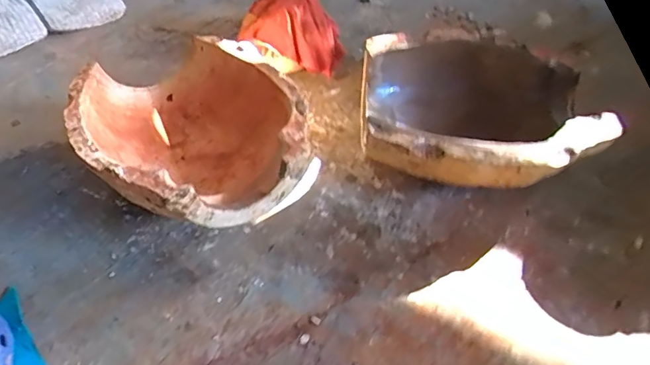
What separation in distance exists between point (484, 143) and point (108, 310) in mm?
514

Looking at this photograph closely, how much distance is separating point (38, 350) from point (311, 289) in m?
0.317

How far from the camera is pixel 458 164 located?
588 mm

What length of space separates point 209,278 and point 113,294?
117 millimetres

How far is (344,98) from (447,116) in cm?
18.7

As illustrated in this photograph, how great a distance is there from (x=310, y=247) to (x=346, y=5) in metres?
0.754

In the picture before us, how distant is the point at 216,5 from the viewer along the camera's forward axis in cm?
105.0

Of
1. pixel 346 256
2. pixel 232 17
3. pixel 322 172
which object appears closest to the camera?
pixel 346 256

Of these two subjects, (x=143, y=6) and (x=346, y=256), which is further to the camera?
(x=143, y=6)

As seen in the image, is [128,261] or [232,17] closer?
[128,261]

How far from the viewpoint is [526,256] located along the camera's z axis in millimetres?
645

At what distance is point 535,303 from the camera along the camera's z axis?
0.598 meters

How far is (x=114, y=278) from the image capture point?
1.952ft

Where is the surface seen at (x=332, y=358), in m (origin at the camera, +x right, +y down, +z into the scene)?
(0.009, 0.205, 0.546)

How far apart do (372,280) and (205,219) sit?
23.4cm

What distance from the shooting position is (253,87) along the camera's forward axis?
70.9cm

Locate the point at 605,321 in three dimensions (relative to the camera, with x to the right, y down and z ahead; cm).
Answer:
(35.9, 17.7, 59.6)

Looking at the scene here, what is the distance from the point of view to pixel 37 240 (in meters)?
0.619

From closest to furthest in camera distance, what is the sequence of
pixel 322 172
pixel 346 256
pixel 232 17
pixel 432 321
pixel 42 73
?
pixel 432 321
pixel 346 256
pixel 322 172
pixel 42 73
pixel 232 17

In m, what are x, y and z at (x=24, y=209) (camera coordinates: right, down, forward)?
(-0.421, 0.037, 0.653)

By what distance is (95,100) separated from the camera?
2.145 feet

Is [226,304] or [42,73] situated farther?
[42,73]

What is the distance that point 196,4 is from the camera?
105.4 centimetres
